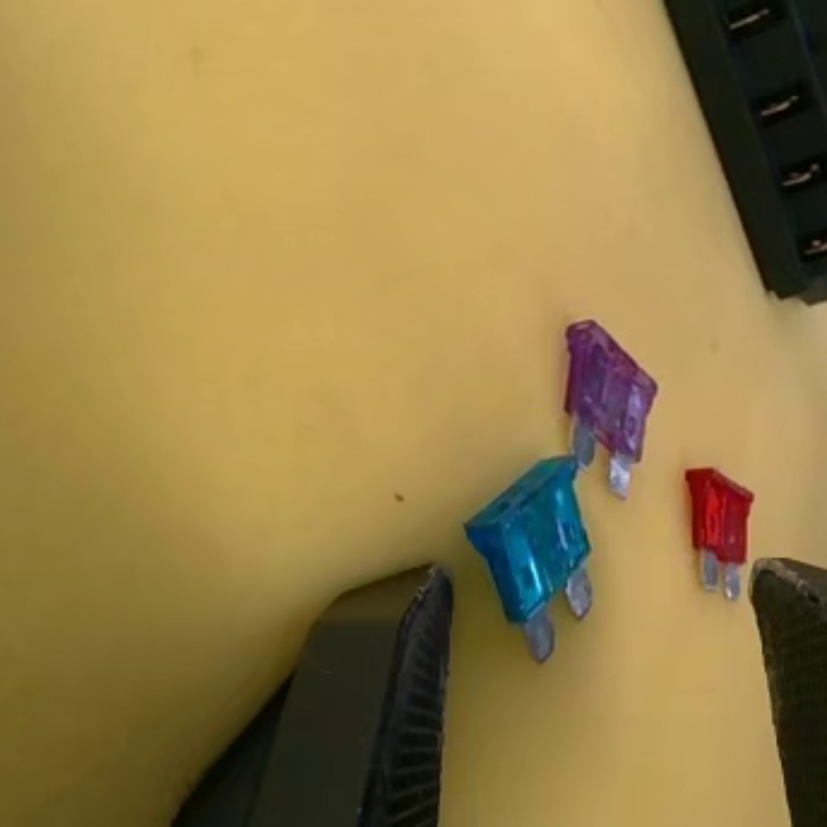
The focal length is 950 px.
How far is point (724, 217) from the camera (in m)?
0.199
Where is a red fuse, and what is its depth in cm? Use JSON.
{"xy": [715, 515], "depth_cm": 15.3}
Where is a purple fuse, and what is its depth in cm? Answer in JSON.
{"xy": [609, 393], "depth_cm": 13.1}
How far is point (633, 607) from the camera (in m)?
0.130
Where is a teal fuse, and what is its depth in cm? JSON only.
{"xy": [527, 544], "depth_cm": 10.3}
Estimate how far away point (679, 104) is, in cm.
18.8
